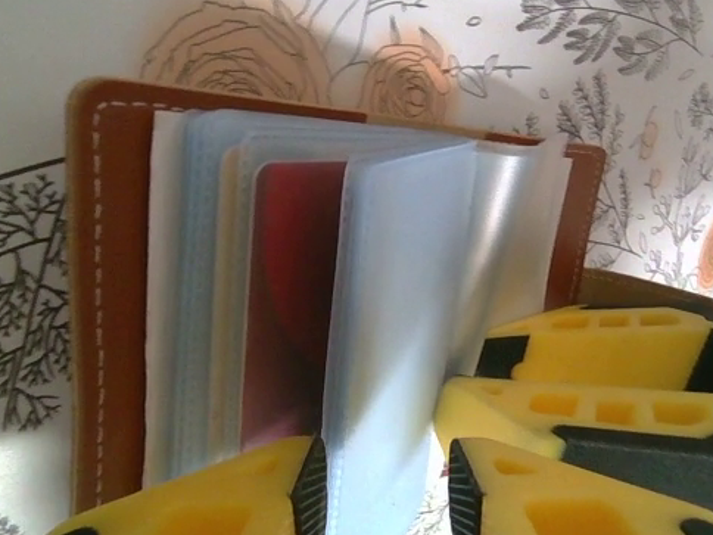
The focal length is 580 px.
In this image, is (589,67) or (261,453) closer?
(261,453)

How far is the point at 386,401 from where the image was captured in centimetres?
11.7

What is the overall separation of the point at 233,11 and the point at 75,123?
0.114 feet

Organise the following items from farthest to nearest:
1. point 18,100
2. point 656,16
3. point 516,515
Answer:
1. point 656,16
2. point 18,100
3. point 516,515

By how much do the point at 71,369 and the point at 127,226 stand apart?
27 millimetres

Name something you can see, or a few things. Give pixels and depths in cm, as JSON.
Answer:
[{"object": "red card", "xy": [292, 298], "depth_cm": 10.0}]

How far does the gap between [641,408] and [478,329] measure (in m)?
0.048

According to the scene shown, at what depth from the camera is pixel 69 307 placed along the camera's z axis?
97 mm

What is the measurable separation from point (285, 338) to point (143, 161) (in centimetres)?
3.8

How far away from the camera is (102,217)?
3.64 inches

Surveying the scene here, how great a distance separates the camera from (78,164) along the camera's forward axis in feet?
0.290

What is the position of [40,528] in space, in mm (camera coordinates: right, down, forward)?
(-58, 48, 107)

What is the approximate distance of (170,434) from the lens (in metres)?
0.103

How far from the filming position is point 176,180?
3.62 inches

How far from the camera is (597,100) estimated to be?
0.178 meters

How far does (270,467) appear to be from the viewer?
8.0cm

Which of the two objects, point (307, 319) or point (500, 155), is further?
point (500, 155)

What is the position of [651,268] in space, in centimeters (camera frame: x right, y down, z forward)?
(12.4, 0.1, 23.5)
